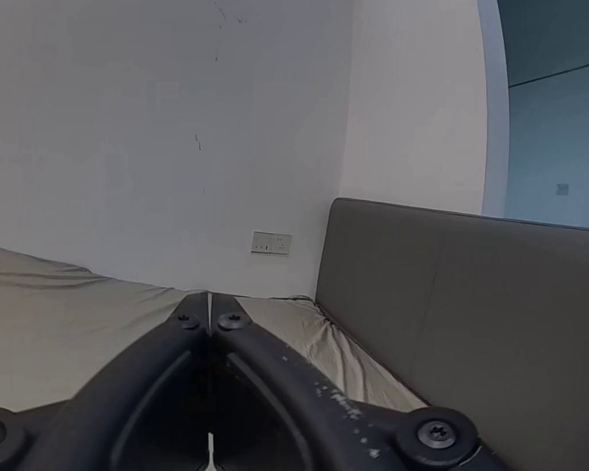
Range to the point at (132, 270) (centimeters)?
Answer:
131.5 cm
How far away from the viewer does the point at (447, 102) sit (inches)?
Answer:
35.2 in
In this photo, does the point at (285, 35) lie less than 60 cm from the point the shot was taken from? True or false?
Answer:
false
